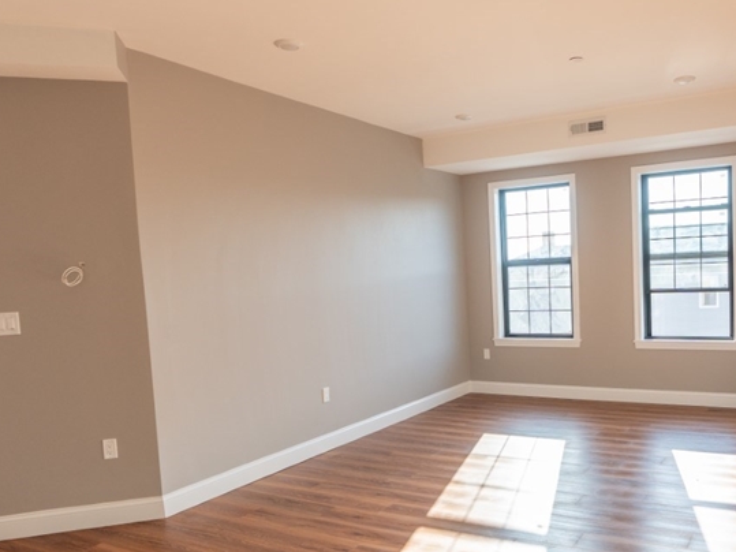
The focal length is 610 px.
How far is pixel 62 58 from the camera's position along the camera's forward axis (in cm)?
372

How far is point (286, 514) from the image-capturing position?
3.78 meters

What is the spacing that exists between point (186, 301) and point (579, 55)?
301 cm

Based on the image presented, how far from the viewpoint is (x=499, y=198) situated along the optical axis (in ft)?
22.4

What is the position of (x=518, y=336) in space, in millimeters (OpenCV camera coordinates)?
(1741, 699, 6719)

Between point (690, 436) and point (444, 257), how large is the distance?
3.19 metres

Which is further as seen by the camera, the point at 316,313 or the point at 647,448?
the point at 316,313

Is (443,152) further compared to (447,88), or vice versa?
(443,152)

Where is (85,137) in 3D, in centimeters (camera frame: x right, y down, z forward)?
(-155, -77, 396)

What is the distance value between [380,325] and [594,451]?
2.27 metres

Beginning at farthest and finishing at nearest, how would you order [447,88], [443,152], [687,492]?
[443,152] > [447,88] > [687,492]

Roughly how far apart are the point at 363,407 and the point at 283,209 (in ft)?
6.15

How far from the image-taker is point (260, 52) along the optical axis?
3999mm

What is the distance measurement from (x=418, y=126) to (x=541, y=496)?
3671 millimetres

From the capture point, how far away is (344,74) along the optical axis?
4388 mm

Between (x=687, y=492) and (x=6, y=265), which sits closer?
(x=687, y=492)

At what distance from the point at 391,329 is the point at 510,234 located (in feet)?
6.46

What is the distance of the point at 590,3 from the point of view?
124 inches

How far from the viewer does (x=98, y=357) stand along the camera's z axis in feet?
13.0

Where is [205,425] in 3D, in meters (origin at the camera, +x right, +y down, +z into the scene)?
(-1.02, 1.00, 4.24)

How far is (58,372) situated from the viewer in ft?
13.0

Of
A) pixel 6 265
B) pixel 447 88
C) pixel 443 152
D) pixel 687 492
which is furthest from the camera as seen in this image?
pixel 443 152

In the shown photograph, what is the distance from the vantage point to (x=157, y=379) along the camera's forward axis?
4.00 m
